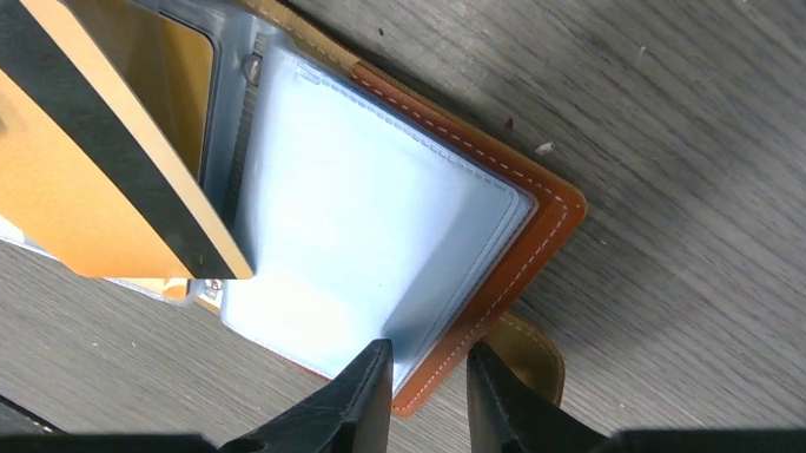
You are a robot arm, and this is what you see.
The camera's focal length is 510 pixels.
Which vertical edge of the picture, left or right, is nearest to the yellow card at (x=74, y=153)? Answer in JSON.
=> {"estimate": "left"}
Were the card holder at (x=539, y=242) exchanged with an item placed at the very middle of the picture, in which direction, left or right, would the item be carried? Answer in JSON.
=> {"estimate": "right"}
